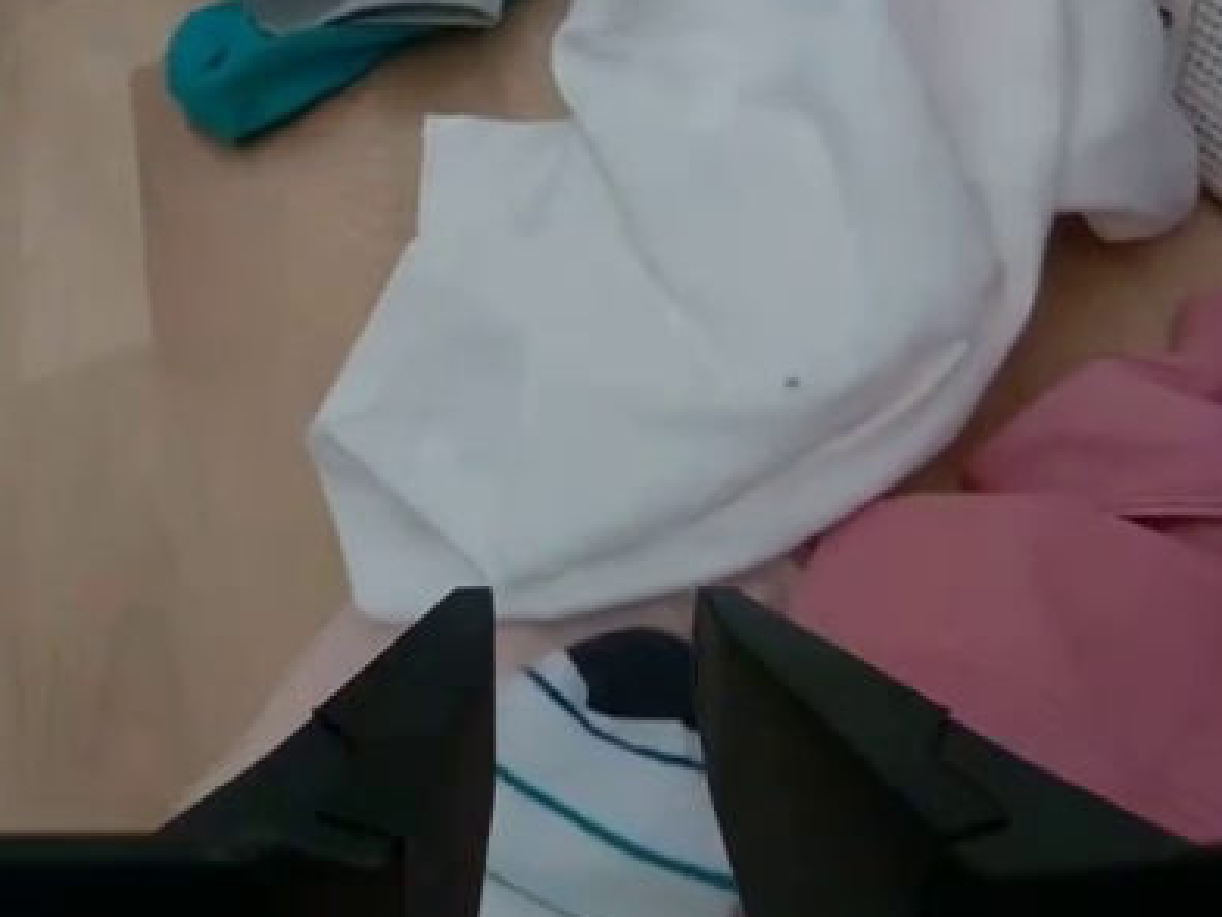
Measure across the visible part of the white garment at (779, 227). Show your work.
True size ≈ 21.6 cm
Edge pixels: (353, 350), (1180, 112)
Size in pixels = √((1180 − 353)² + (350 − 112)²) = 861 px
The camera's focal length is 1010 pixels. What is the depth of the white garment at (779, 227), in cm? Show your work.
Distance = focal length × true size / size in pixels = 1010 × 21.6 / 861 = 25.3 cm
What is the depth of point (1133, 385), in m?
0.216
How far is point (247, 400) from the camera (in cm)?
29.1
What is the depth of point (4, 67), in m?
0.401
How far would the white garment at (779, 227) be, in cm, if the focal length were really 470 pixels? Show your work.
Distance = focal length × true size / size in pixels = 470 × 21.6 / 861 = 11.8 cm
